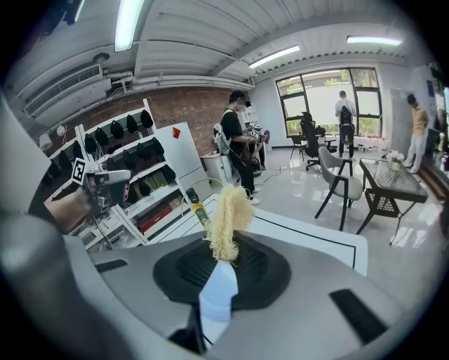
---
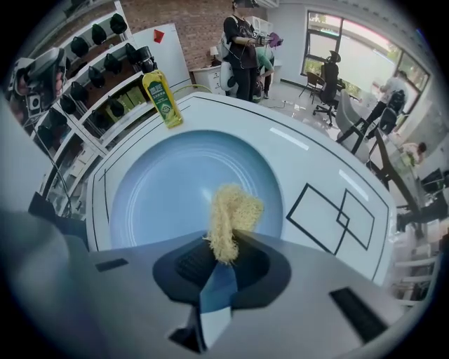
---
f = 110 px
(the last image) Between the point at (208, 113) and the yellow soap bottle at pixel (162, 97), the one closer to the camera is the yellow soap bottle at pixel (162, 97).
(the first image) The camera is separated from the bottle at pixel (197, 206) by 0.41 metres.
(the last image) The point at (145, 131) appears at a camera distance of 0.29 metres.
